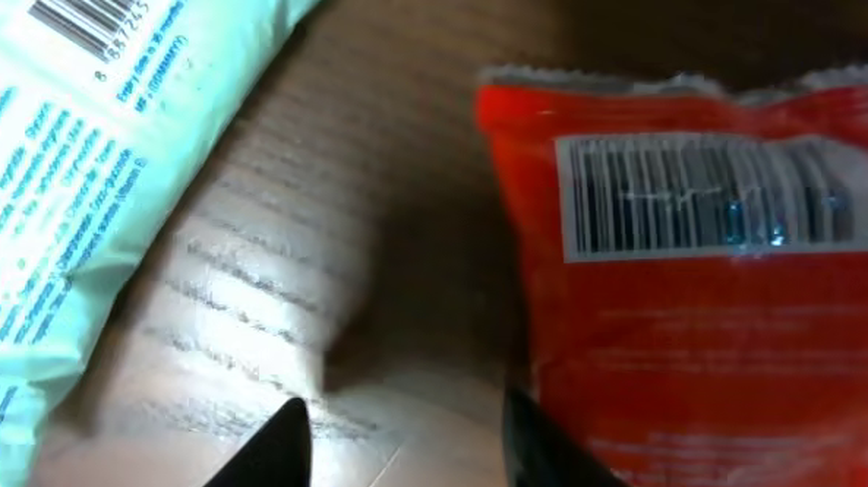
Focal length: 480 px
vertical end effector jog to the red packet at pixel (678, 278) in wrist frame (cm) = 4.0 up
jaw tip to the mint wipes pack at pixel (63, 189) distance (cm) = 7.3
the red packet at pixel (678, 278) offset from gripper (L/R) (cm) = 4.2 to the right
